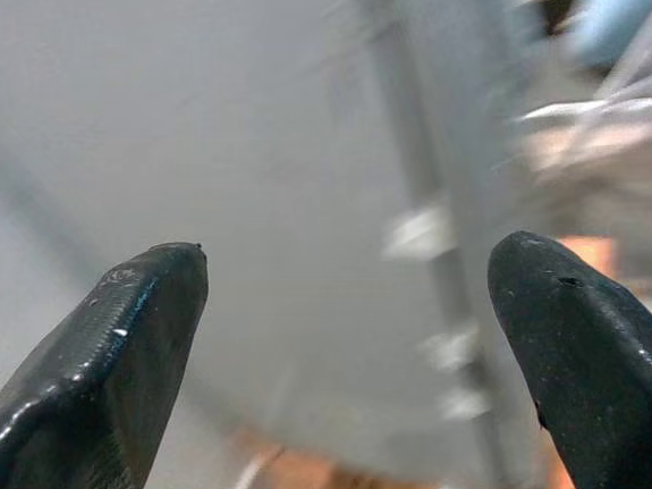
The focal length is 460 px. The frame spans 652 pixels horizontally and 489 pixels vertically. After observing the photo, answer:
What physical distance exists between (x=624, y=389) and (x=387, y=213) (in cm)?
27.3

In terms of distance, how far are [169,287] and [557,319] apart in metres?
0.066

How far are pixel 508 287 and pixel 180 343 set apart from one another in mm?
66

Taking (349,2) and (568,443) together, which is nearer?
(568,443)

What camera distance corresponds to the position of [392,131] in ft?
0.927

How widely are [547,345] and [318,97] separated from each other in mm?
238

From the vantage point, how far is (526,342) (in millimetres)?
87

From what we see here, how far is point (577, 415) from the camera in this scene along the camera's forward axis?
0.237ft

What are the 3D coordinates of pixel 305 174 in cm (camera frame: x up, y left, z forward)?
(5.1, 1.5, 33.8)

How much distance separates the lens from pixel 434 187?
0.986 ft

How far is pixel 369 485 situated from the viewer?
849mm

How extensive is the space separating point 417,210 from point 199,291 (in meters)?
0.240

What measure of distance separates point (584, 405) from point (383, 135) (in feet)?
0.773

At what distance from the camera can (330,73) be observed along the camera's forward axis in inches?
10.66

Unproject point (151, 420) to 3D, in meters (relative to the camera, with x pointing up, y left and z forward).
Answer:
(-0.028, 0.028, 0.073)

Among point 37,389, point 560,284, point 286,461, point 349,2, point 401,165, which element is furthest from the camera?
point 286,461

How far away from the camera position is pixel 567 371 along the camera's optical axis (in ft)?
0.243

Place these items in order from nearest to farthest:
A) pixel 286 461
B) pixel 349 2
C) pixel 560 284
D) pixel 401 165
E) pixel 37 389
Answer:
pixel 37 389, pixel 560 284, pixel 349 2, pixel 401 165, pixel 286 461

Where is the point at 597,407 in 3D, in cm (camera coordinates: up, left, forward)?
(-2.4, -4.0, 6.8)

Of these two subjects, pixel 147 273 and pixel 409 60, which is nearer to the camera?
pixel 147 273

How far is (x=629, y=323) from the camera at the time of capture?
0.212ft

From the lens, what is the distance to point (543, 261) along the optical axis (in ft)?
0.274

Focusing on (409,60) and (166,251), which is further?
(409,60)
